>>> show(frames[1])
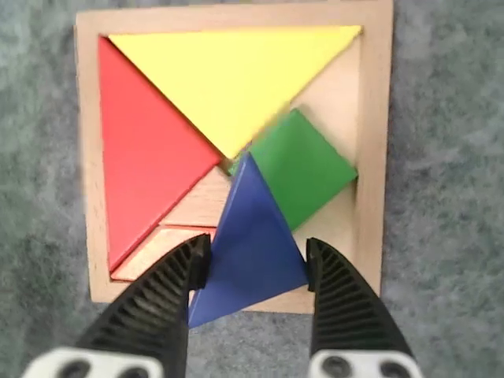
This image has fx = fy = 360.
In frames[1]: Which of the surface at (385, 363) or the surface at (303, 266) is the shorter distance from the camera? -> Between the surface at (385, 363) and the surface at (303, 266), the lens is nearest to the surface at (385, 363).
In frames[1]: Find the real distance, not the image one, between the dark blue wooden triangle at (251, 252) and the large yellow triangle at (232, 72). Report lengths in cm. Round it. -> The vector from the dark blue wooden triangle at (251, 252) to the large yellow triangle at (232, 72) has a length of 7 centimeters.
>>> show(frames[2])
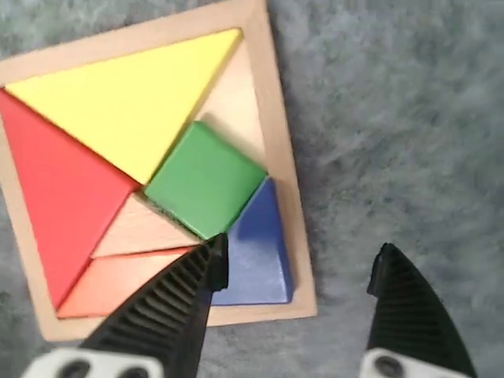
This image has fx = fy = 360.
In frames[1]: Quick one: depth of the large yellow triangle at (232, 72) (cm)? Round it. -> The large yellow triangle at (232, 72) sits 14 centimeters from the camera.
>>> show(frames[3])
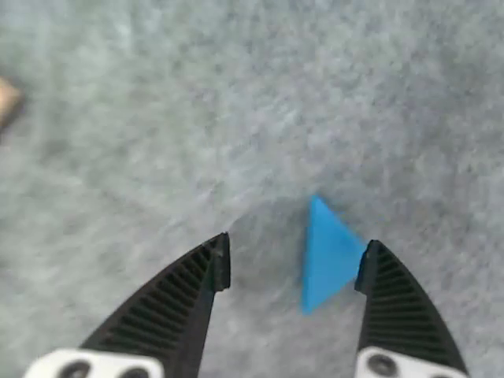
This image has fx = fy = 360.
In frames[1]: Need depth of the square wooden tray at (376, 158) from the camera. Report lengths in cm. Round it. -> The square wooden tray at (376, 158) appears at a camera distance of 13 centimeters.
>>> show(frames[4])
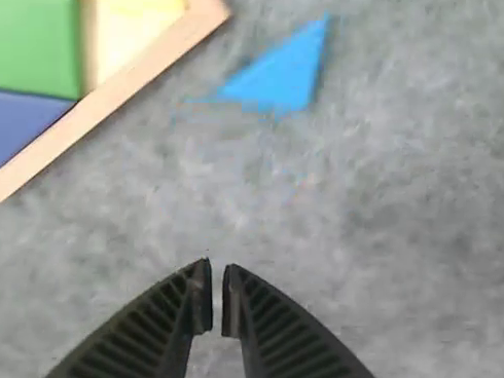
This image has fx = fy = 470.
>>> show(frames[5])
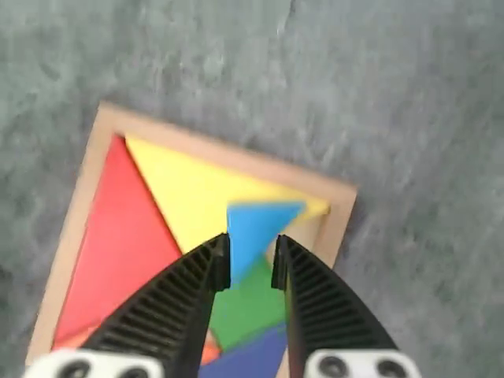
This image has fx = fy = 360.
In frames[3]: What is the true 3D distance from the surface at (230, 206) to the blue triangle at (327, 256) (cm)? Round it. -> From the surface at (230, 206) to the blue triangle at (327, 256) it is 4 centimeters.
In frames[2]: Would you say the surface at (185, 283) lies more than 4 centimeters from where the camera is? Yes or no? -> Yes.
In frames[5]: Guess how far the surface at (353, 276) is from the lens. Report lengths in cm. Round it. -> The surface at (353, 276) appears at a camera distance of 17 centimeters.
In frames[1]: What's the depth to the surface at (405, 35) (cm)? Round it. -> The camera sees the surface at (405, 35) at a depth of 13 centimeters.
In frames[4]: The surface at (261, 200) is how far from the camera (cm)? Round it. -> The surface at (261, 200) sits 20 centimeters from the camera.
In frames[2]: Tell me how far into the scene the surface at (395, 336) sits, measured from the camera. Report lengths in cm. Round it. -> The distance from the camera to the surface at (395, 336) is 8 centimeters.
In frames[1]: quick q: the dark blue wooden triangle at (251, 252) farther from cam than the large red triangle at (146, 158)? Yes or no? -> No.
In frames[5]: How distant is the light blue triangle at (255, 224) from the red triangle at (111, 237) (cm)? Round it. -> The vector from the red triangle at (111, 237) to the light blue triangle at (255, 224) has a length of 6 centimeters.
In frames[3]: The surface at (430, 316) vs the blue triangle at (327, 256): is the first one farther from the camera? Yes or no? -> No.
